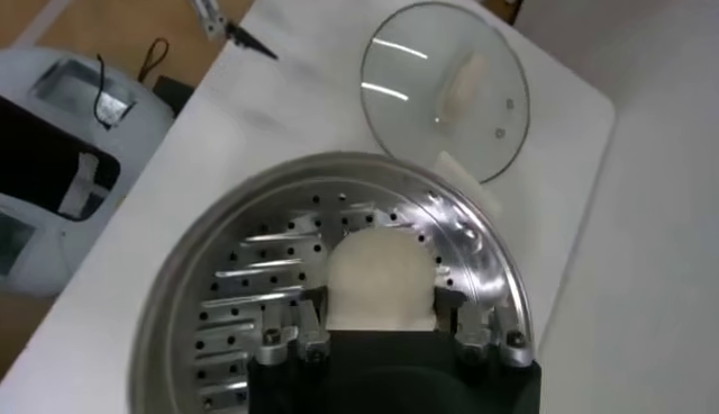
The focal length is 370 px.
For this image, determine the depth of the spot at pixel (185, 213). I need it in centimeters. Digits only. 44.5
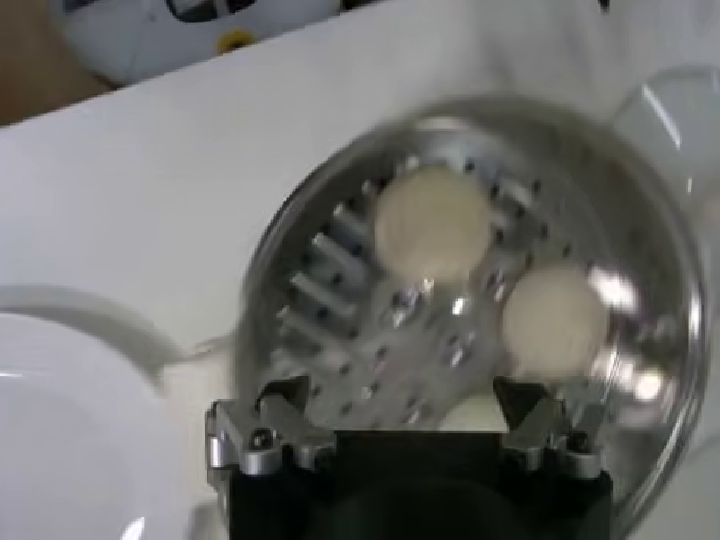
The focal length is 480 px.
For this image, determine the depth of the basket seen at (647, 294). I need it in centimeters. Digits only. 33.1
